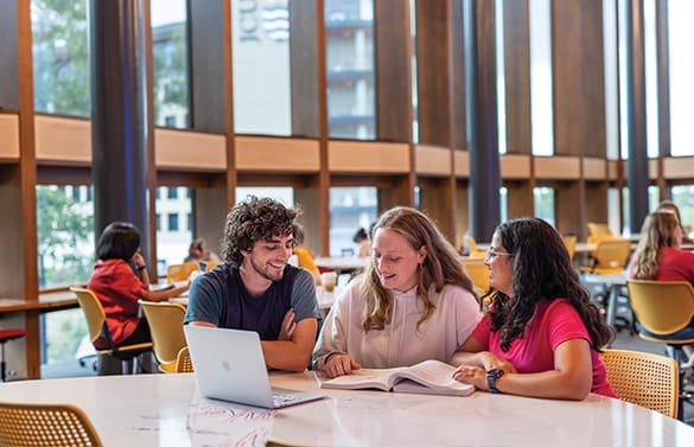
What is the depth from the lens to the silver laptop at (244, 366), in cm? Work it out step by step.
Edge pixels: (194, 374), (323, 393)
Physical size parallel to the image plane ≈ 32.7 cm
Size in pixels = sqrt((323 - 194)^2 + (393 - 374)^2) = 130 px
Focal length ≈ 830 px
Depth = focal length * physical size / size in pixels = 830 * 32.7 / 130 = 208.8 cm
